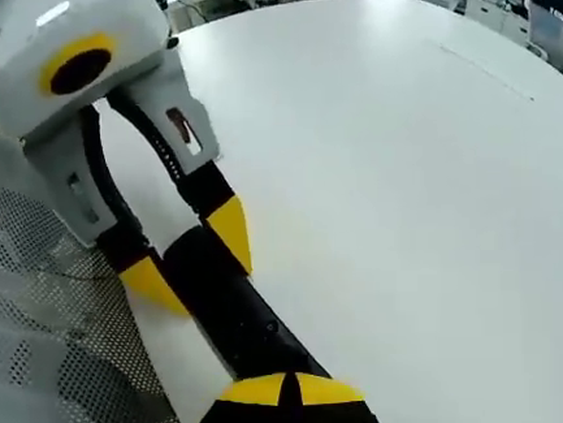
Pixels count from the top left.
How much farther into the scene does the spot at pixel (338, 120) lie than the spot at pixel (124, 95) (centimeters)? Roughly is fine. Just the number.
Answer:
14
How far is the spot at pixel (440, 165) from me, looking through this camera (centimeters)? Roughly is fine. Just the number.
Answer:
21
depth of the spot at pixel (268, 307)
(Unit: centimeters) Roughly is fine. Just the number.
Answer:
15
